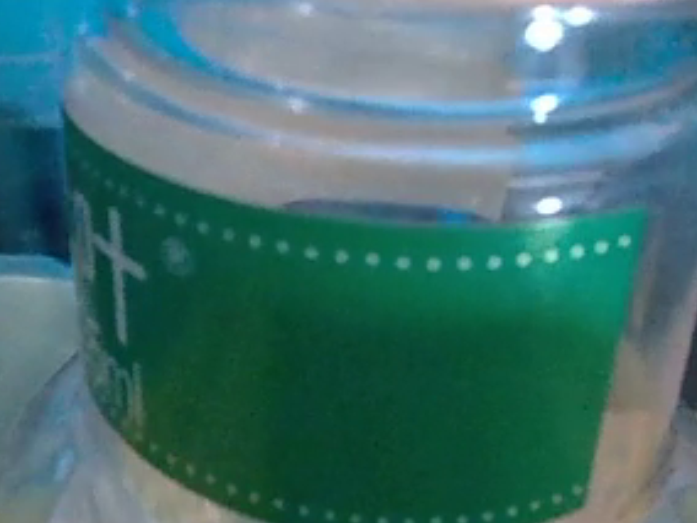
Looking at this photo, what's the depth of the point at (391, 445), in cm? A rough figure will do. about 6 centimeters
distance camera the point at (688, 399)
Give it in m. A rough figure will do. about 0.75 meters
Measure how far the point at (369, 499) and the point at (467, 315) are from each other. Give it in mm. about 14 millimeters
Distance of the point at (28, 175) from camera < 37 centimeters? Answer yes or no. no
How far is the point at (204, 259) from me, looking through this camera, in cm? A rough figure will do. about 6 centimeters
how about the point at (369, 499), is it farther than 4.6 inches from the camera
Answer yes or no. no
